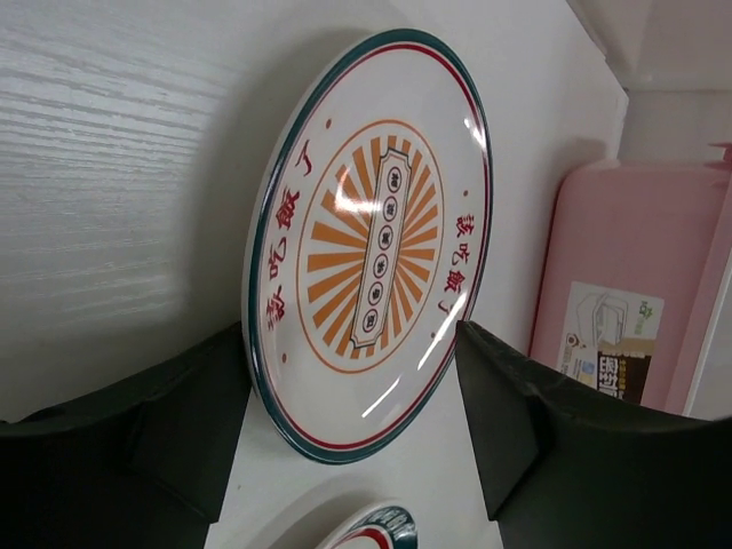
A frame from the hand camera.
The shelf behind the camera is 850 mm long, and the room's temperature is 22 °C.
- Check whether the distance from the camera to the spot at pixel (x=380, y=324) is below 40 centimetres.
- Yep.
- Of the two, the spot at pixel (x=472, y=122) and the spot at pixel (x=79, y=434), which one is farther back?
- The spot at pixel (x=472, y=122).
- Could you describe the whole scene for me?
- A white plate with a dark green rim and an orange sunburst design sits between two black gripper fingers over a pale, wood-grained surface. A pink plastic container with a label stands off to the right, and part of another dish with a green and red rim shows at the bottom edge.
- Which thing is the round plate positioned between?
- The two black gripper fingers.
- Depth-wise, the spot at pixel (x=683, y=287) or the sunburst plate at (x=366, y=246): which comes first?
- The sunburst plate at (x=366, y=246).
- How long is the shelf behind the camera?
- 850 mm
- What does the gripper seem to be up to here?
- It seems to be picking up or setting down a decorated plate on a white surface.
